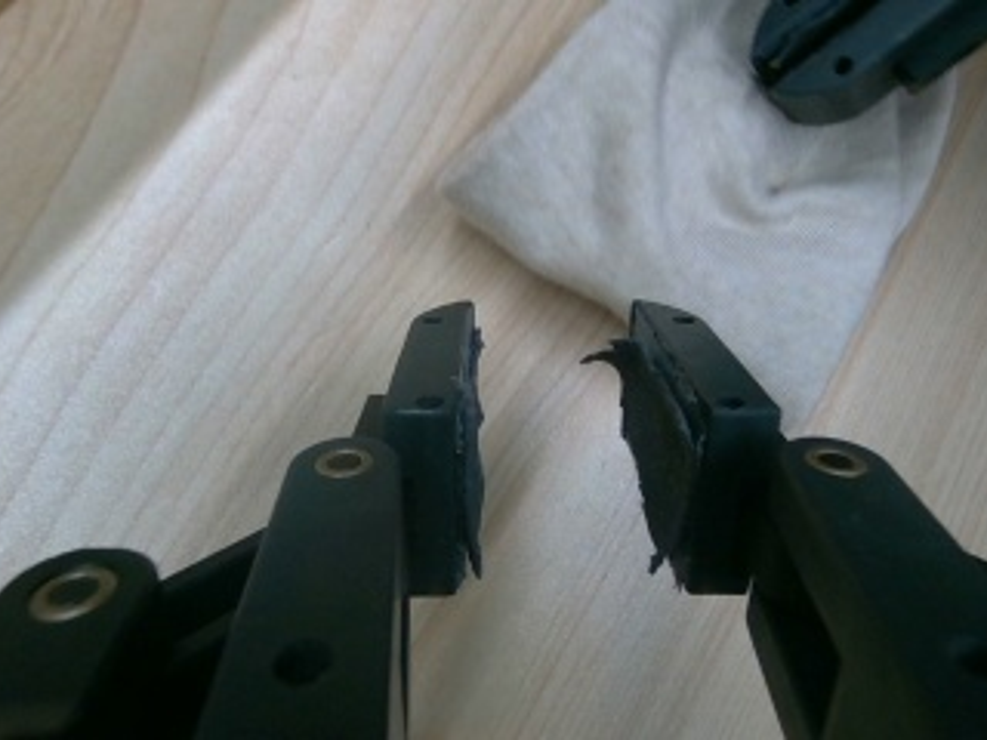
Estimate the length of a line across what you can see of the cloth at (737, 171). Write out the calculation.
Physical size ≈ 8.3 cm
Endpoints: (556, 57), (885, 264)
Size in pixels = √((885 - 556)² + (264 - 57)²) = 389 px
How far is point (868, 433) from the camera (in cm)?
14.9
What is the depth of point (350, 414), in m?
0.131
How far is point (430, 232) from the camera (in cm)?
14.1
